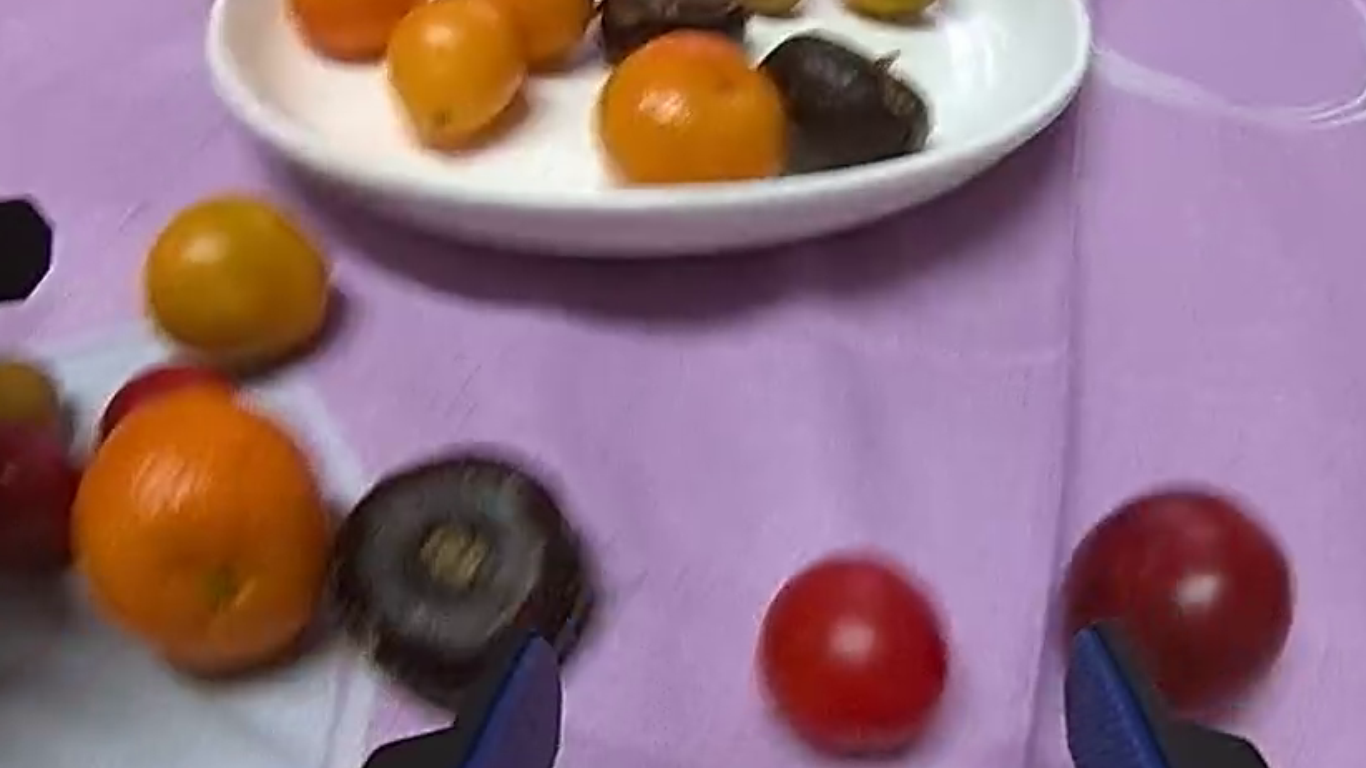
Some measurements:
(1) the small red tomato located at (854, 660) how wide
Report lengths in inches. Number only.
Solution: 1.1
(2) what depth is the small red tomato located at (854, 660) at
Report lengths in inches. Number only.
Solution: 5.7
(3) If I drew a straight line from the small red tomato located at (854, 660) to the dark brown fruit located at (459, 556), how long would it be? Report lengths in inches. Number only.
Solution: 2.5
